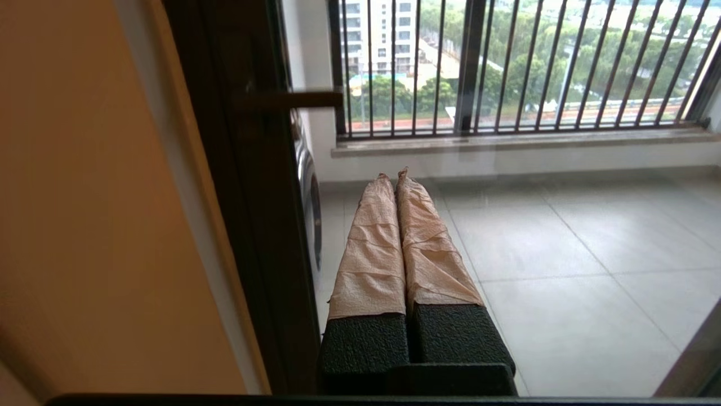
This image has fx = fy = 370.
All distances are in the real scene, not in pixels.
distance from the spot at (7, 138) to the spot at (28, 350) is roughly 30.5cm
Taking depth into account, the spot at (59, 265) and the spot at (523, 164) are 236.8cm apart.
Of the spot at (523, 164) and the spot at (7, 138), nearest the camera position is the spot at (7, 138).
Between the spot at (59, 265) and the spot at (584, 274), the one that comes first in depth is the spot at (59, 265).
From where the picture was taken, the spot at (28, 350) is about 44.1cm away.
The camera is separated from the spot at (542, 311) by 153.2cm.
The direct distance between the spot at (161, 248) and the spot at (542, 311) works out to 155.6cm.
